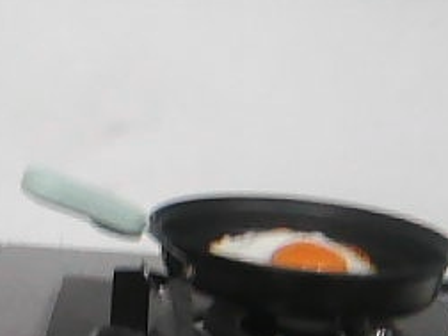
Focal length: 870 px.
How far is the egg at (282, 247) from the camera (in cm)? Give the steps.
Actual size ≈ 8.5 cm
Endpoints: (218, 239), (370, 258)
Apparent size = √((370 - 218)² + (258 - 239)²) = 153 px
Depth = focal length · actual size / apparent size = 870 · 8.5 / 153 = 48.3 cm
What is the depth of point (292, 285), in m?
0.397
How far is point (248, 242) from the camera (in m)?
0.496
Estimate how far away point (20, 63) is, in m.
0.733
